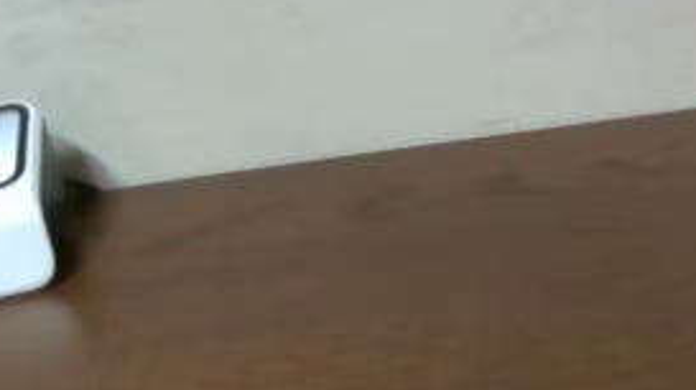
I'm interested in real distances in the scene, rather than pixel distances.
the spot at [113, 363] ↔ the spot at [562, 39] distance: 374 millimetres.
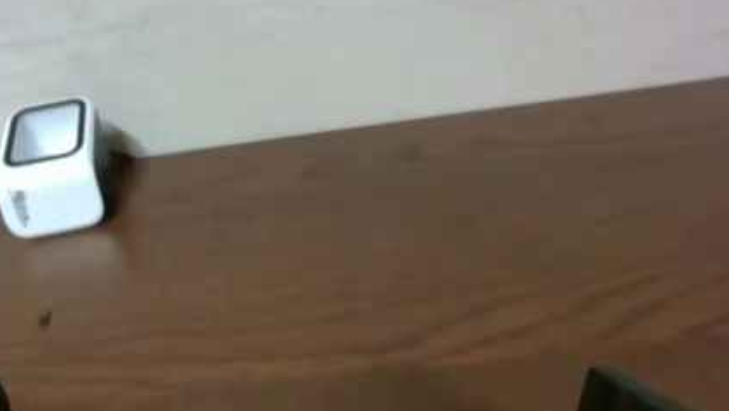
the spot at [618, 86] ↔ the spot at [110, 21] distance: 527 millimetres.
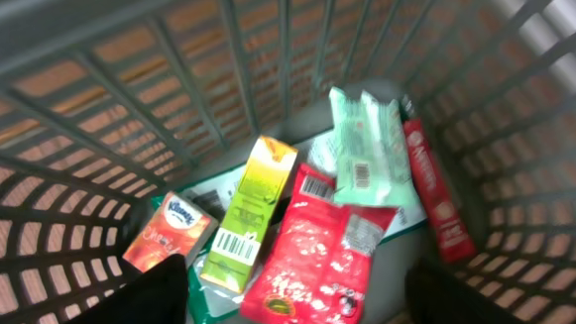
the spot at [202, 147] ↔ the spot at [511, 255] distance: 305 millimetres.
